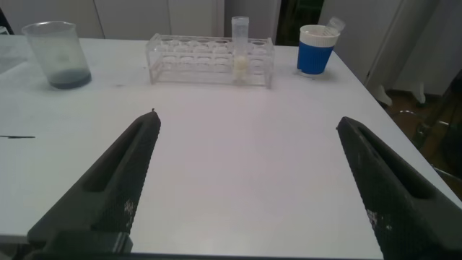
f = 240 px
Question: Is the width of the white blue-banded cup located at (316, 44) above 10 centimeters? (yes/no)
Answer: No.

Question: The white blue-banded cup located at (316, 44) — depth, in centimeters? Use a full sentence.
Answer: Looking through the camera, the white blue-banded cup located at (316, 44) is about 45.2 centimeters away.

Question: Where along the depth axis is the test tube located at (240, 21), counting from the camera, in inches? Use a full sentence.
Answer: Looking through the camera, the test tube located at (240, 21) is about 16.0 inches away.

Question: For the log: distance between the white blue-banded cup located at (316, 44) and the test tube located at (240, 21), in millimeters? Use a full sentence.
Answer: Taking depth into account, the white blue-banded cup located at (316, 44) and the test tube located at (240, 21) are 159 millimeters apart.

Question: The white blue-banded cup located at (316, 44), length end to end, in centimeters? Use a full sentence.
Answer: In real life, the white blue-banded cup located at (316, 44) is about 10.1 centimeters long.

